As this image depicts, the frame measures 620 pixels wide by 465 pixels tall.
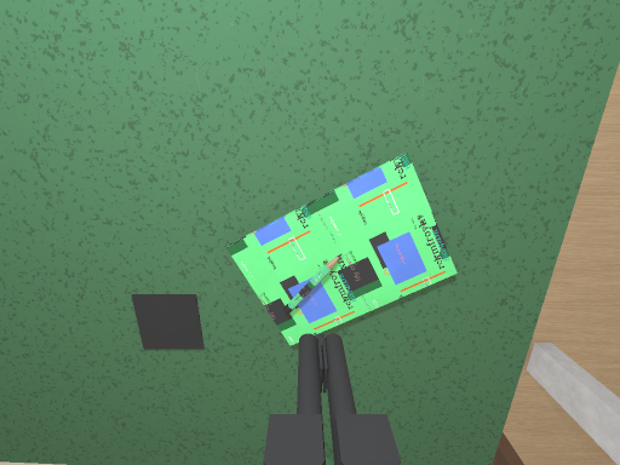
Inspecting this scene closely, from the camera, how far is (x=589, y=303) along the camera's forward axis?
128.9 cm

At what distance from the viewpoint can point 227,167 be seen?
26.8cm

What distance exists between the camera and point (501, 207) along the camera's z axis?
0.275 meters

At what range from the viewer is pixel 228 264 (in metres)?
0.299

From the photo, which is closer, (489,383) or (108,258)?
(108,258)

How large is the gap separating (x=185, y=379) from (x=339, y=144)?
0.343 meters

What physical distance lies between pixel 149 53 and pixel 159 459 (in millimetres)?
515

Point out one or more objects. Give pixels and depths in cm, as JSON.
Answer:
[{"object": "tile", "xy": [168, 321], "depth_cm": 31.8}, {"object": "pencil", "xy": [310, 286], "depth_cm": 28.2}, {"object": "book", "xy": [367, 240], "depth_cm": 27.6}]

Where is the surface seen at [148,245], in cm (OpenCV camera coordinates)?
(-17.6, 1.4, 29.4)

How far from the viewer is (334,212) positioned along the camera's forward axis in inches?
10.54

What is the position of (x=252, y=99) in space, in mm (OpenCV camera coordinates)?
(-53, -123, 250)

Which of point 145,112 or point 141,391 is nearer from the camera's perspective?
point 145,112

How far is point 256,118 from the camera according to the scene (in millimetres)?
255

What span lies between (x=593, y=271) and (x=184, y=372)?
5.646 ft

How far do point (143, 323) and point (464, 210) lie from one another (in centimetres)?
38.2

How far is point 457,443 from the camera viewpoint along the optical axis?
36.9cm

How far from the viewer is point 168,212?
0.283 m

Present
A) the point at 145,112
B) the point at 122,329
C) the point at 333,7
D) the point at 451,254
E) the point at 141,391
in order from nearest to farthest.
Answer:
the point at 333,7
the point at 145,112
the point at 451,254
the point at 122,329
the point at 141,391
